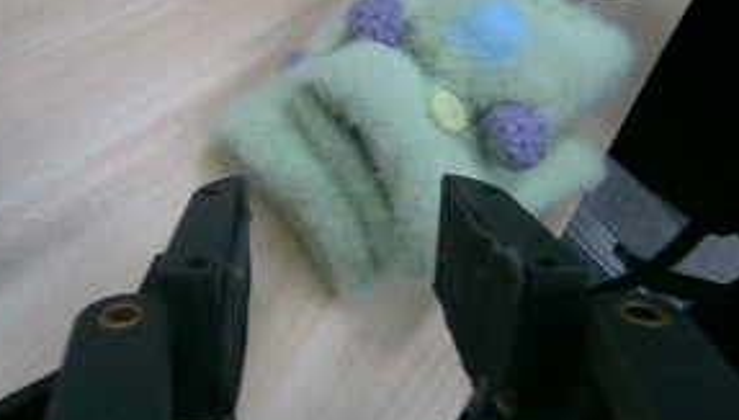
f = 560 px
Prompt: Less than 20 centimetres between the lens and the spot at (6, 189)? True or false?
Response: true

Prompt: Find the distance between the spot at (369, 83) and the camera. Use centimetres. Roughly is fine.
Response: Around 12 centimetres.

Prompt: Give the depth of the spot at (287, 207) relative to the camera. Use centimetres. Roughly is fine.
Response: I'd estimate 13 centimetres.

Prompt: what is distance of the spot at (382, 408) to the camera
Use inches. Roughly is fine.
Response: Roughly 6 inches from the viewpoint.

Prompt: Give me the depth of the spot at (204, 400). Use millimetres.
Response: I'd estimate 68 millimetres.

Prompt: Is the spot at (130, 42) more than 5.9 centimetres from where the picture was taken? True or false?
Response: true

